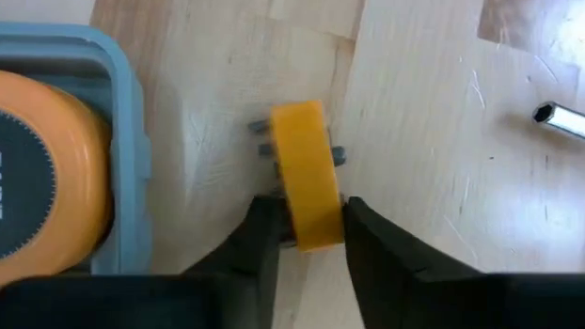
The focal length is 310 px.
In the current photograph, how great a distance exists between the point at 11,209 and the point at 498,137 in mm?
158

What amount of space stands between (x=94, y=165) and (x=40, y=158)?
0.01 metres

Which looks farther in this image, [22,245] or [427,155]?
[427,155]

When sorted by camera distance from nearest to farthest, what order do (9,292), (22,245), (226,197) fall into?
(9,292) < (22,245) < (226,197)

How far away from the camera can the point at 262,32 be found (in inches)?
4.29

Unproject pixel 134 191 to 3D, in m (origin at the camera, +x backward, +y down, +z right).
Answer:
(-0.084, 0.007, -0.044)

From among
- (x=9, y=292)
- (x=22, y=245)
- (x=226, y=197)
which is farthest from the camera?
(x=226, y=197)

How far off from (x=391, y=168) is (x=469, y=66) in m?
0.05

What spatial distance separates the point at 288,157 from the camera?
0.10 metres

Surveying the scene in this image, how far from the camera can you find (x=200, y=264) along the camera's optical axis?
2.48 inches

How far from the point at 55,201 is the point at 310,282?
81 millimetres

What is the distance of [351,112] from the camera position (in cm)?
11.2

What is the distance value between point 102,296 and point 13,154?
6.5 centimetres

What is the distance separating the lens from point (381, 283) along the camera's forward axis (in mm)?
73

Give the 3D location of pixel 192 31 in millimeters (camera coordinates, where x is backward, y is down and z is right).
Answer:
(-106, -46, -35)

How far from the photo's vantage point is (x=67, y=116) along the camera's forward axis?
0.08m

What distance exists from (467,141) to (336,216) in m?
0.06

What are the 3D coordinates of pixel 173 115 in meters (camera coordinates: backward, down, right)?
(-0.105, -0.017, -0.041)

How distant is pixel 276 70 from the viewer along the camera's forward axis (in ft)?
0.36

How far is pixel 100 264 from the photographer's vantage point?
0.09 metres

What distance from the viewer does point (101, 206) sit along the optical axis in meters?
0.08
